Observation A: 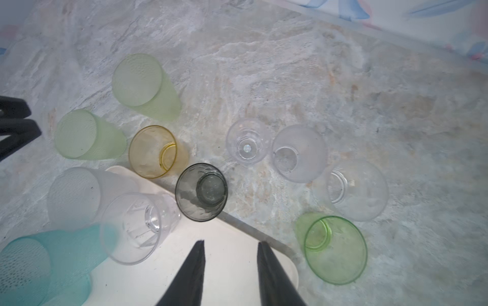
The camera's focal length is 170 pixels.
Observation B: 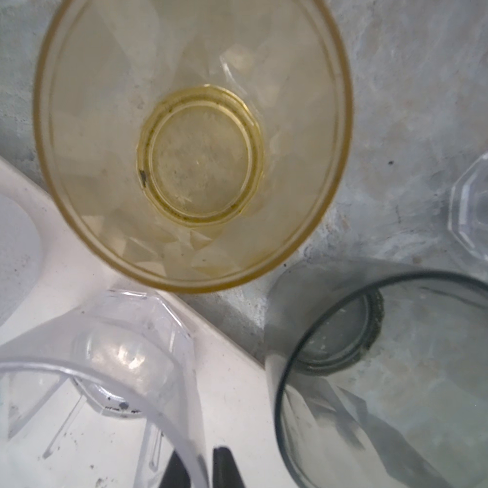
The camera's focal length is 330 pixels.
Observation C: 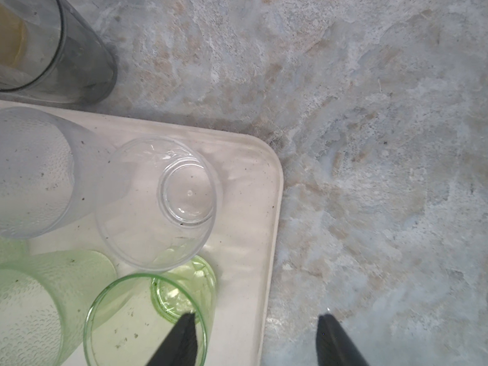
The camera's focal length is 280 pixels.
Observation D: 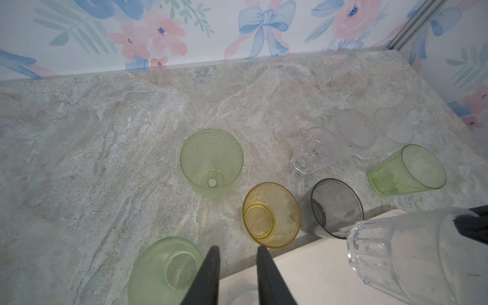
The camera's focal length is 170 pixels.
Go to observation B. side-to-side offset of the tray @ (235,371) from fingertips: 0.018 meters right
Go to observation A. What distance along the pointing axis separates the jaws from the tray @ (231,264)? about 0.116 meters
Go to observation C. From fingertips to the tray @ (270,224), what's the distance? about 0.144 meters
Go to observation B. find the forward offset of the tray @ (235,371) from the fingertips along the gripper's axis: about 0.071 meters
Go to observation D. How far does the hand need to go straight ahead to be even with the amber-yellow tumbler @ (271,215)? about 0.152 meters
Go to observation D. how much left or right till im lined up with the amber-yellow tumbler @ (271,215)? 0.054 meters right
